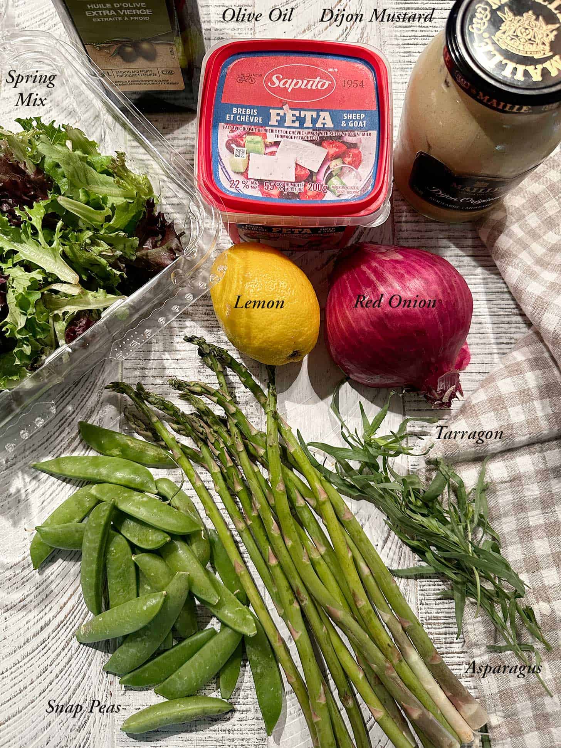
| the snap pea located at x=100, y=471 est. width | 14 millimeters |
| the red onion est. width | 86 millimeters |
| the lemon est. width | 54 millimeters |
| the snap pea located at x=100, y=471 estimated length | 70 millimeters |
